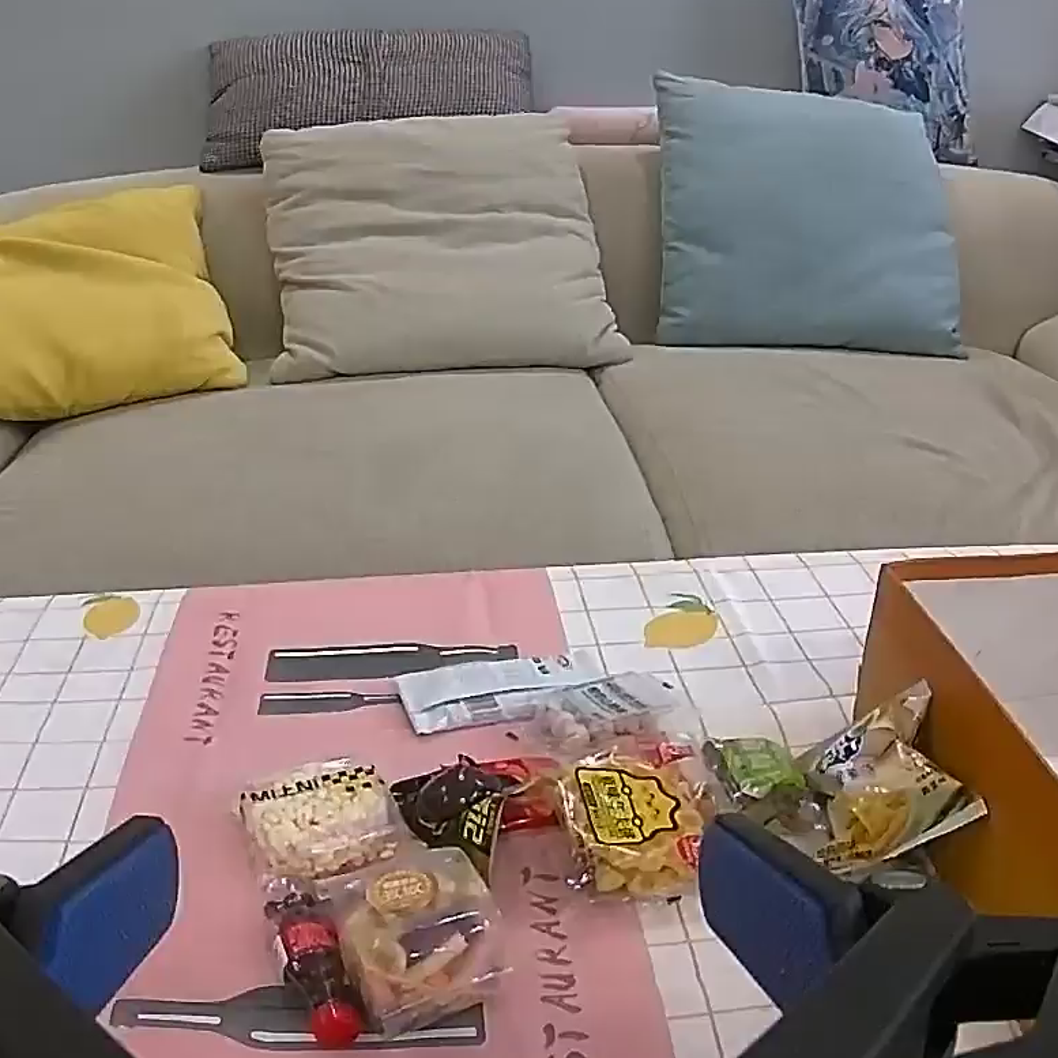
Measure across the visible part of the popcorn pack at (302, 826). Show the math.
True size ≈ 8.2 cm
Edges: (252, 846), (390, 794)
Apparent size = sqrt((390 - 252)^2 + (846 - 794)^2) = 147 px
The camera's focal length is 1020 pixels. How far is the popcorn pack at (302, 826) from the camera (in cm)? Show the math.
Depth = focal length * true size / apparent size = 1020 * 8.2 / 147 = 56.9 cm
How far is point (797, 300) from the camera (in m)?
1.294
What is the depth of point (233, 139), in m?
1.410
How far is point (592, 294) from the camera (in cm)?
127.7
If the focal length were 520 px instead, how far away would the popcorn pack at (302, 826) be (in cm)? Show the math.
Depth = focal length * true size / apparent size = 520 * 8.2 / 147 = 29.0 cm
